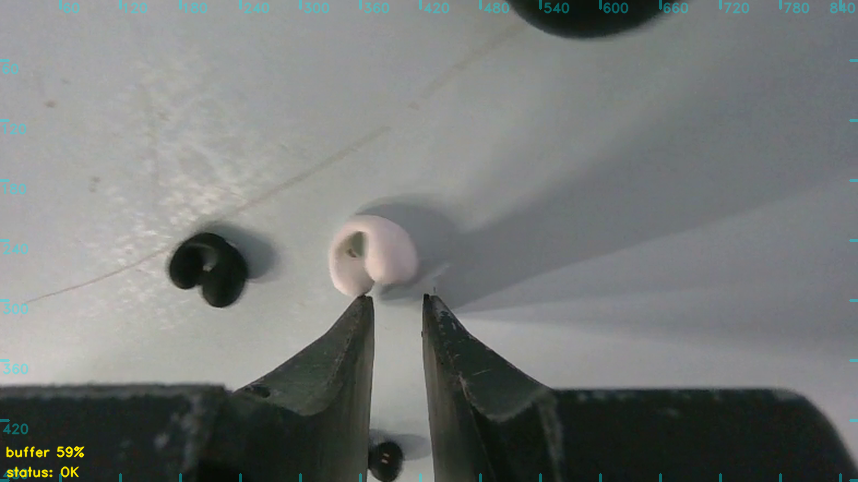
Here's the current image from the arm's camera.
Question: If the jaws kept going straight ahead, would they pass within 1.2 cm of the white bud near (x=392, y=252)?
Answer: No

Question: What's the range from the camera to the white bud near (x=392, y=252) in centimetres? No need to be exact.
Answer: 13

